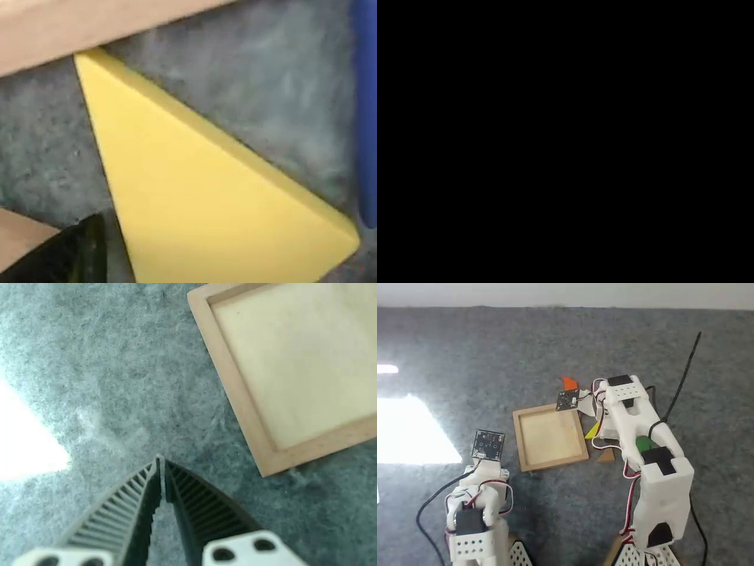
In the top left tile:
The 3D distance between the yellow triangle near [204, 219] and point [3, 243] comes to 1.8 inches.
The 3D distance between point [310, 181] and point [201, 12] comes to 1.7 inches.
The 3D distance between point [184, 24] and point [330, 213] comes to 1.9 inches.
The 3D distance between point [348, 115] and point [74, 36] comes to 2.2 inches.
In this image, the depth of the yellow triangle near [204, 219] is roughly 4.2 inches.
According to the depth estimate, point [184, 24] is 3.8 inches from the camera.
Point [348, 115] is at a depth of 4.1 inches.
